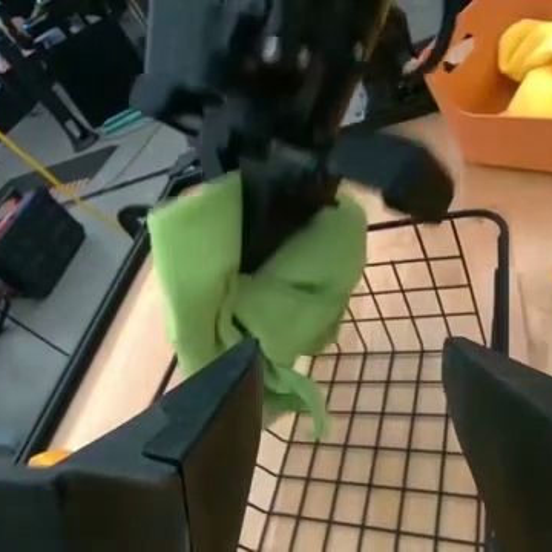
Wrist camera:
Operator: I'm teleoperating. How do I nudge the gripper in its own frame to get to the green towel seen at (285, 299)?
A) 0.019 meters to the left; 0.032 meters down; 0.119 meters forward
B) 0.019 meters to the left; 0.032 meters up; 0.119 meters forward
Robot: A
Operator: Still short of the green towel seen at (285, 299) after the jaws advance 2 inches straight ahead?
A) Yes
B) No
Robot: A
